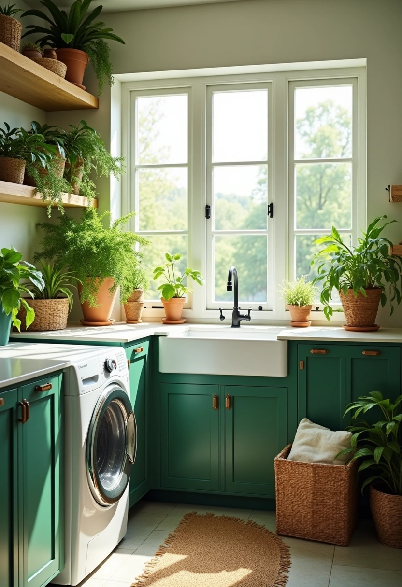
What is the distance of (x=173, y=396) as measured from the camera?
323 centimetres

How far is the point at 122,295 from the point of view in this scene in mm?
3443

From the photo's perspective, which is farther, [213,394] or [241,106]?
[241,106]

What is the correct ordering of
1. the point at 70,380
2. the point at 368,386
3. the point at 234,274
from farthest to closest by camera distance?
the point at 234,274 > the point at 368,386 > the point at 70,380

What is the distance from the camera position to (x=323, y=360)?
302 cm

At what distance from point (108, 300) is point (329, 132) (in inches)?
66.4

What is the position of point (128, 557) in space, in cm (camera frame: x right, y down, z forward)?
(-32, 117, 263)

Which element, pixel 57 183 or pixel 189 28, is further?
pixel 189 28

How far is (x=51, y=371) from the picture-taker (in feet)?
7.25

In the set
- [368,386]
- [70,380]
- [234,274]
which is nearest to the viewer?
[70,380]

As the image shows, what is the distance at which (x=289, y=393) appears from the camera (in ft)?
10.1

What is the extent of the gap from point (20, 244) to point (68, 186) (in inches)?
19.2

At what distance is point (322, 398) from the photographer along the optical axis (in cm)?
304

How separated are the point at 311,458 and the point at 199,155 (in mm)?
2011

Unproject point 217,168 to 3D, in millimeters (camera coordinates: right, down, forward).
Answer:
(104, -807, 3824)

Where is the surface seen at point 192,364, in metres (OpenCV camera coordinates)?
(-0.05, 0.38, 3.16)

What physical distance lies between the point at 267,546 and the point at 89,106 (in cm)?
269

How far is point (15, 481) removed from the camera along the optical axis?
198 cm

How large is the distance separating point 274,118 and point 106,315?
5.25ft

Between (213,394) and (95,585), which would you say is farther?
(213,394)

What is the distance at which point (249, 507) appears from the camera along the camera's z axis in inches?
126

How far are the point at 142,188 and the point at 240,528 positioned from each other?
219cm

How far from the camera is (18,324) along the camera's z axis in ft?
9.41
